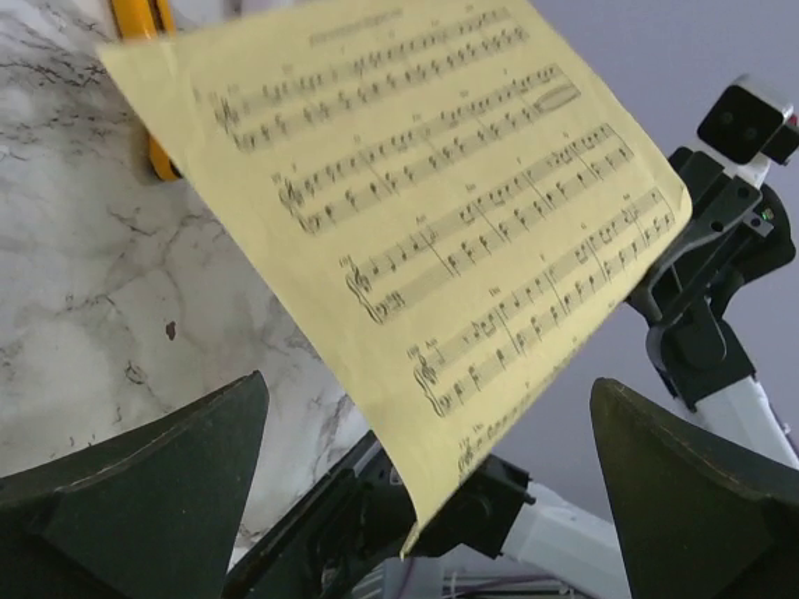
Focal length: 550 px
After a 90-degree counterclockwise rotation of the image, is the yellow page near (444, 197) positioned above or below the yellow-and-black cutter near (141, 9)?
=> above
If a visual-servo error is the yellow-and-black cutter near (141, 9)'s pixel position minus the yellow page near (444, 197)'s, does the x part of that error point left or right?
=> left
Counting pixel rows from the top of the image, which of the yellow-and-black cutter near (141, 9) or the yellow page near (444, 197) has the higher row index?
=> the yellow page
